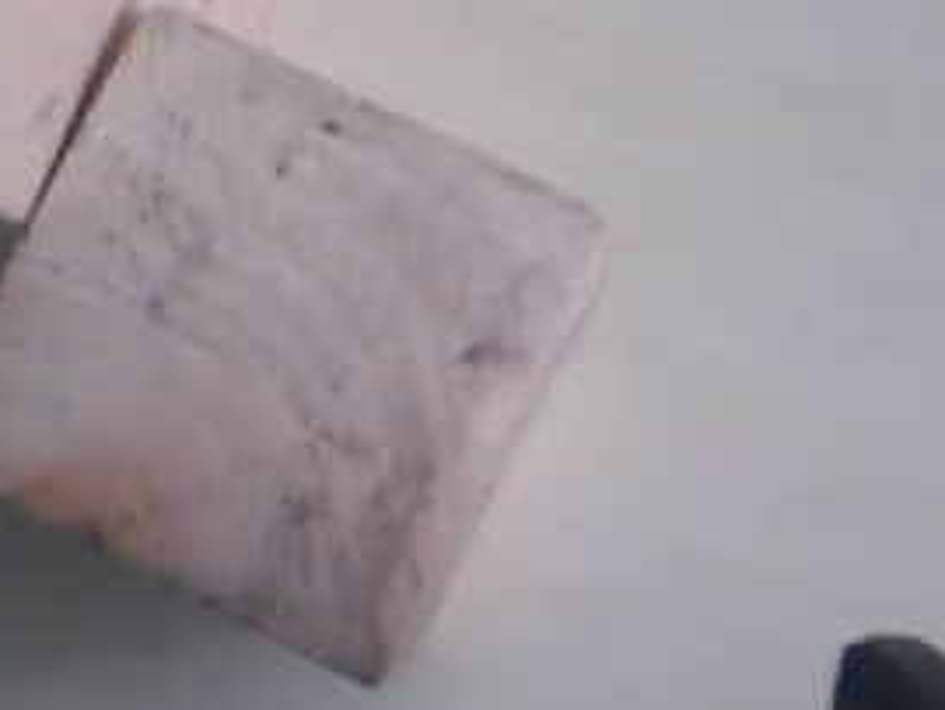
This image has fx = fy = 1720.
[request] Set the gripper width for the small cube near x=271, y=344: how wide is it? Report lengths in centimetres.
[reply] 4 centimetres
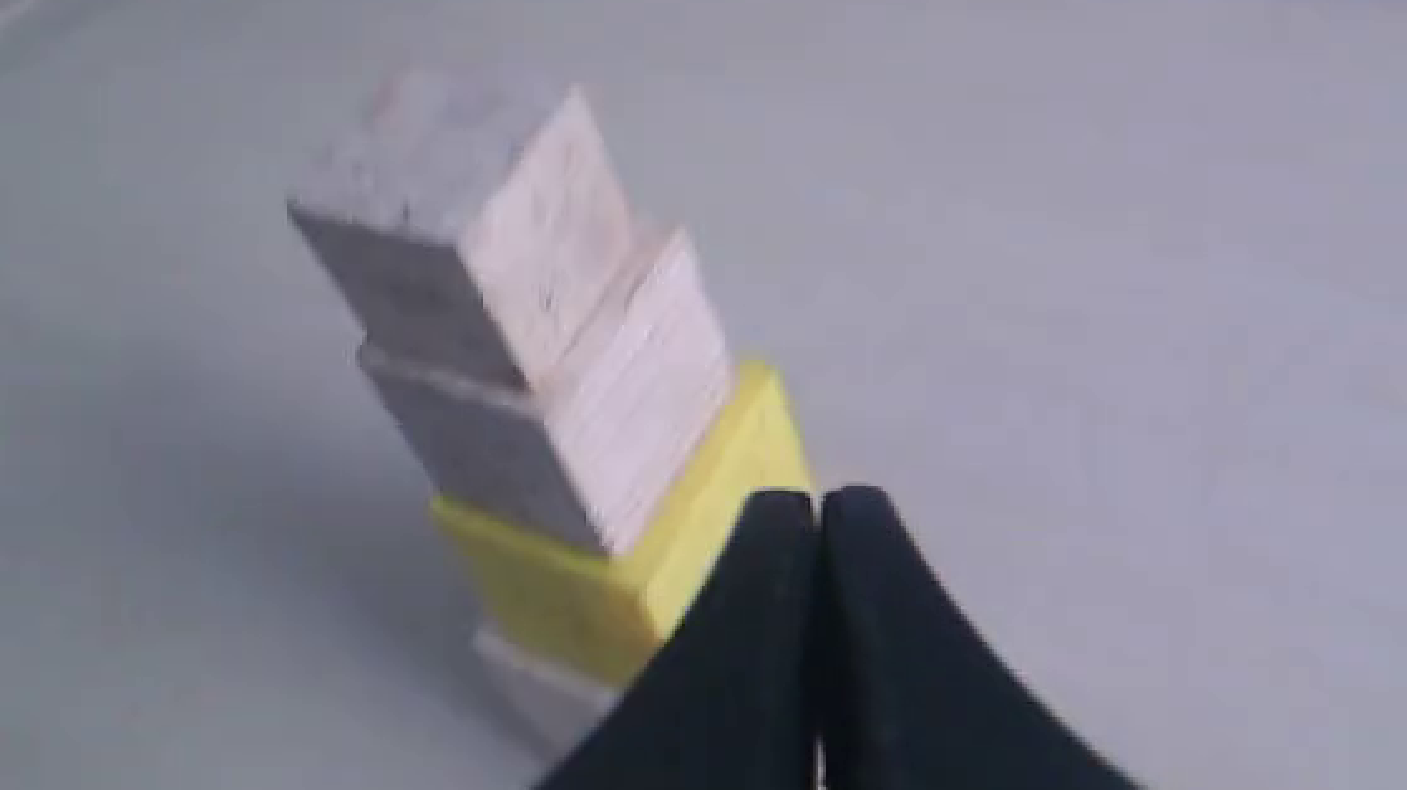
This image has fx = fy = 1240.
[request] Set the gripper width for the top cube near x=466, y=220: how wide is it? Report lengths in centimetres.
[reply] 6 centimetres
